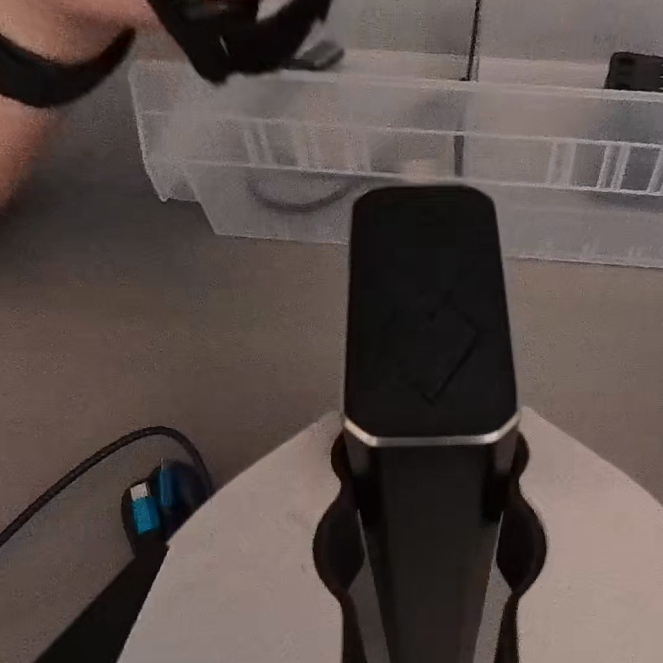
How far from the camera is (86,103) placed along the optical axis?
49.7 cm

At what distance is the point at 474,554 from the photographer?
0.373 feet

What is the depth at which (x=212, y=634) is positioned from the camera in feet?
0.255

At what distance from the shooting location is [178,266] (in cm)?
39.2
